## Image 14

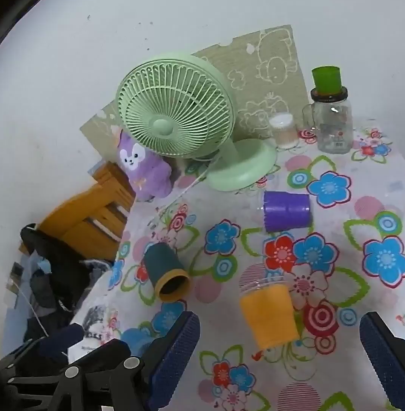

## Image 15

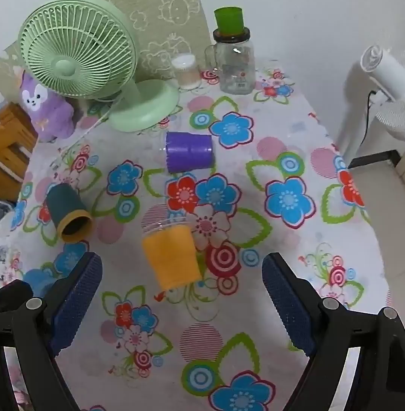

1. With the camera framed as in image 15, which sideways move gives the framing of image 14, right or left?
left
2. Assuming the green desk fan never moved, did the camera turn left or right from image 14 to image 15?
right
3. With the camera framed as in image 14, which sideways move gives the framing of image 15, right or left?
right
